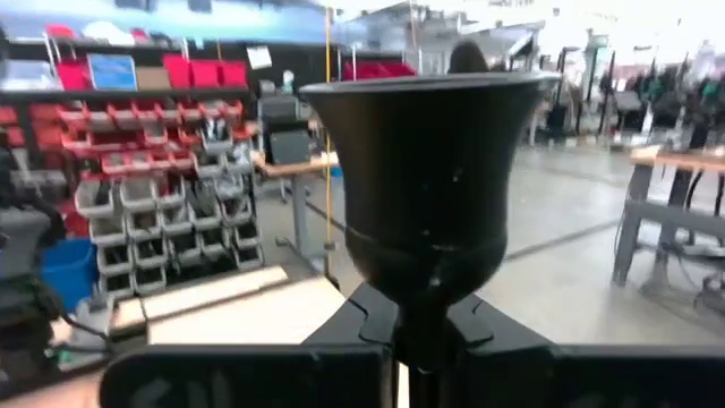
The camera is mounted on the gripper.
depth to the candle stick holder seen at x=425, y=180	6 cm
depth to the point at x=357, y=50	507 cm
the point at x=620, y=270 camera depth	230 cm
